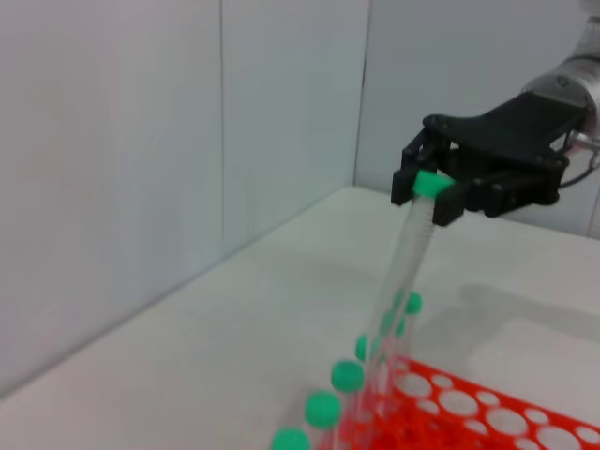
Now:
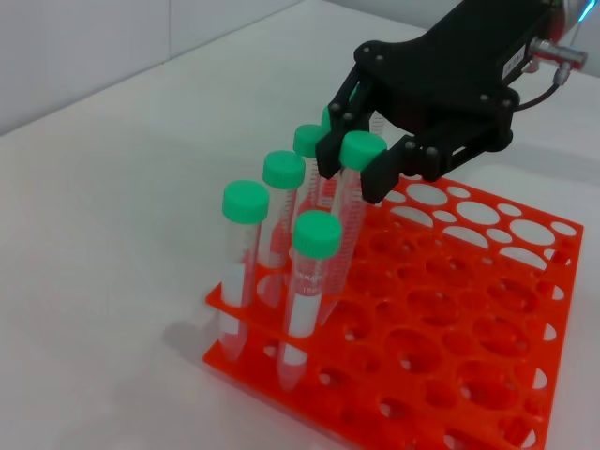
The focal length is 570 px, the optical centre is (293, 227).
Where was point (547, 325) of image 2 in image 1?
out of view
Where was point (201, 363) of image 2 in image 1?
out of view
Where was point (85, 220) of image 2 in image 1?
[150, 437]
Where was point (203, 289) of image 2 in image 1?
out of view
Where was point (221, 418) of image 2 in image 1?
out of view
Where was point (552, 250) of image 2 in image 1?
out of view
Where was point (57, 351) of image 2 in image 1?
out of view
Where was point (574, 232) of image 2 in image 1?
[599, 437]
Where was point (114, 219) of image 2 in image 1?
[175, 435]
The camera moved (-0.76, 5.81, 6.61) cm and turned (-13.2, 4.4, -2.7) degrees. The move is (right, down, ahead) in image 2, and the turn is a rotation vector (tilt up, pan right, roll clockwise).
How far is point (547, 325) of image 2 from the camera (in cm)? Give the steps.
In image 1: out of view, so can't triangulate
Depth by eye ≈ 32.0 cm
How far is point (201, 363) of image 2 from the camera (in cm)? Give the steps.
In image 1: out of view, so can't triangulate
Depth by eye ≈ 32.1 cm
